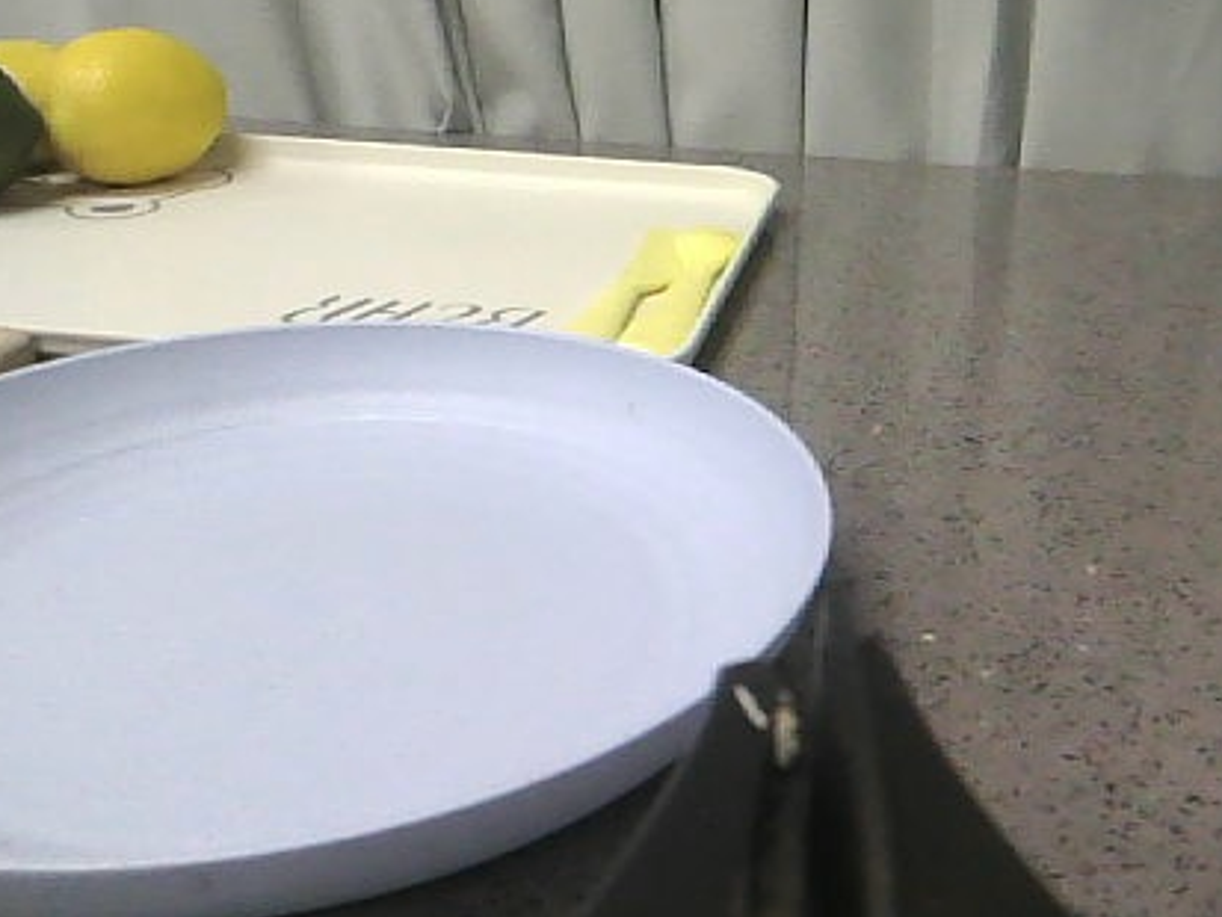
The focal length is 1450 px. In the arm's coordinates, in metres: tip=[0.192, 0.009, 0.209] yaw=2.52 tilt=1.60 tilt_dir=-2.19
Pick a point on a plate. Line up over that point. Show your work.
Plate: at (252, 622)
Where the gripper would land: below the image
Offset right in the image ≈ -0.121 m
Offset up in the image ≈ 0.184 m
Image right, in the arm's axes = (cos(yaw), sin(yaw)) = (cos(2.52), sin(2.52)) = (-0.813, 0.582)
Image up, in the arm's axes = (-sin(yaw), cos(yaw)) = (-0.582, -0.813)
Move = offset right × image right + offset up × image up = -0.121 × (-0.813, 0.582) + 0.184 × (-0.582, -0.813) = (-0.009, -0.220) m
New position = tip + move = (0.192, 0.009) + (-0.009, -0.220) = (0.183, -0.211) m
Length of the move = √((-0.009)² + (-0.220)²) = 0.220 m
Lined up already (within 0.02 m)? 0.220 ≥ 0.02, so no
